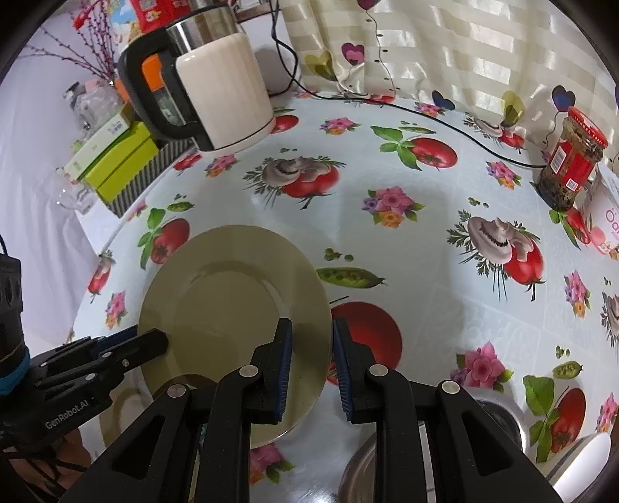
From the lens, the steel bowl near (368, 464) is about 11.9 cm away.
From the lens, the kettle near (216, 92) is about 23.7 cm away.
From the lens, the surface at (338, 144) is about 28.2 cm away.
